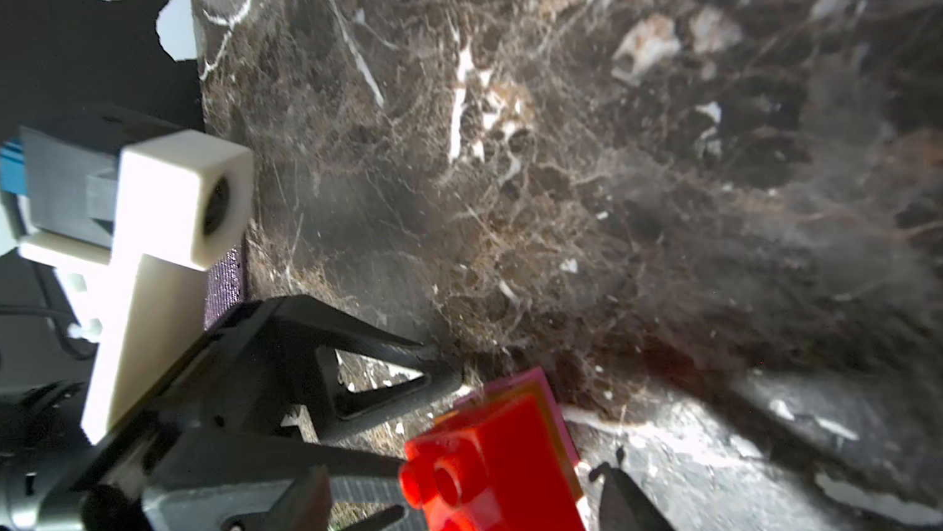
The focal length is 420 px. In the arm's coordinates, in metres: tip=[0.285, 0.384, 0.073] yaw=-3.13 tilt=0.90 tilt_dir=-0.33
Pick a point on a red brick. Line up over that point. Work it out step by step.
Red brick: at (509, 500)
Going straight down, the gripper lands at: (527, 442)
Offset right in the picture ≈ 0.001 m
Offset up in the picture ≈ -0.011 m
Picture right, in the arm's axes = (cos(yaw), sin(yaw)) = (cos(-3.13), sin(-3.13)) = (-1.000, -0.012)
Picture up, in the arm's axes = (-sin(yaw), cos(yaw)) = (0.012, -1.000)
Move = offset right × picture right + offset up × picture up = 0.001 × (-1.000, -0.012) + (-0.011) × (0.012, -1.000) = (-0.001, 0.011) m
New position = tip + move = (0.285, 0.384) + (-0.001, 0.011) = (0.284, 0.395) m
Distance to move = √((-0.001)² + 0.011²) = 0.011 m
Already lined up (within 0.02 m)? 0.011 < 0.02, so yes
